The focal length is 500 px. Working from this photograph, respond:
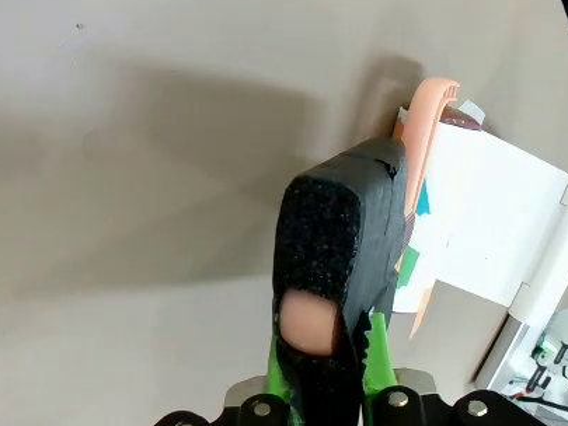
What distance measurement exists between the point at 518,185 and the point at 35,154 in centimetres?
28.5

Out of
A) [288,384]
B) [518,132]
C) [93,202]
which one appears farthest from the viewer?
[518,132]

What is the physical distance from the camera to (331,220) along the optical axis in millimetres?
107

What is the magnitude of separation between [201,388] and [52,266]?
0.368 feet

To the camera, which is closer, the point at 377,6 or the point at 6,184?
the point at 6,184

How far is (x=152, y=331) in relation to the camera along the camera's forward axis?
19.6 cm

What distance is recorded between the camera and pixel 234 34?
0.535ft

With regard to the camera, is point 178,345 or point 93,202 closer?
point 93,202

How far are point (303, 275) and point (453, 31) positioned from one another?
0.20m

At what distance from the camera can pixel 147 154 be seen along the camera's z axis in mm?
161

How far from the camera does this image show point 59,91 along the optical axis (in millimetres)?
130

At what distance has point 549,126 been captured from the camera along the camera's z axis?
446mm

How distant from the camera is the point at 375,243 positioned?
0.412 feet

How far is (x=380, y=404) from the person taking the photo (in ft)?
0.33

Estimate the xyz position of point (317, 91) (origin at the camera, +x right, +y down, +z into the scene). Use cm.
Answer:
(1.3, -5.0, 20.3)

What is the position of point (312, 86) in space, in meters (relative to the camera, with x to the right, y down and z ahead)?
(0.011, -0.051, 0.200)

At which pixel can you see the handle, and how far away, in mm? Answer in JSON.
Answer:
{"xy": [334, 276], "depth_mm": 108}

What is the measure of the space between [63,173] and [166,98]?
0.131 feet
